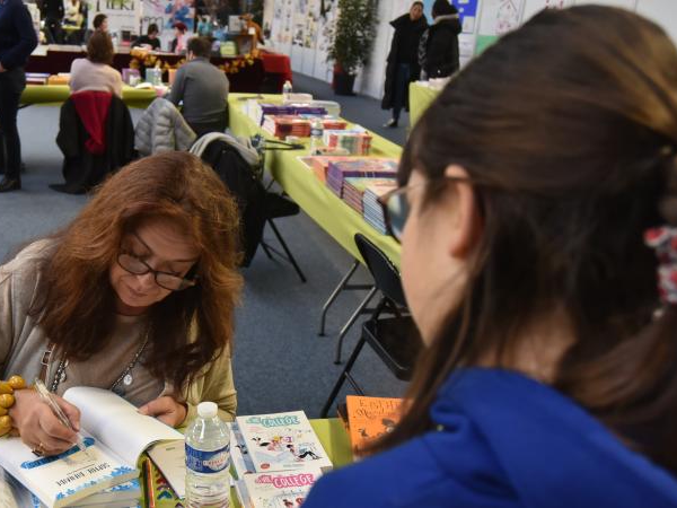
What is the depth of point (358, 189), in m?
2.996
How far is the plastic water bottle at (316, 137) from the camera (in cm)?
401.2
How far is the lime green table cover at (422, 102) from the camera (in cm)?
496.9
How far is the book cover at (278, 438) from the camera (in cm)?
133.5
